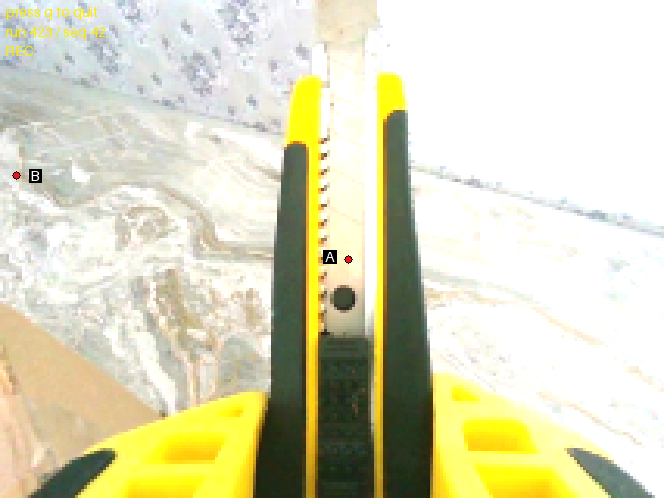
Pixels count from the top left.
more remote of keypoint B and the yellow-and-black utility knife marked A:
Keypoint B
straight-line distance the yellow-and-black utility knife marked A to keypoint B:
413 millimetres
